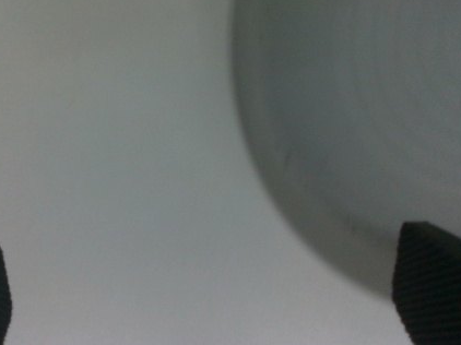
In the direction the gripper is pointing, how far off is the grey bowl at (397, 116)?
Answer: 5.6 centimetres.
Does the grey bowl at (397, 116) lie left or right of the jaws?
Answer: Right.
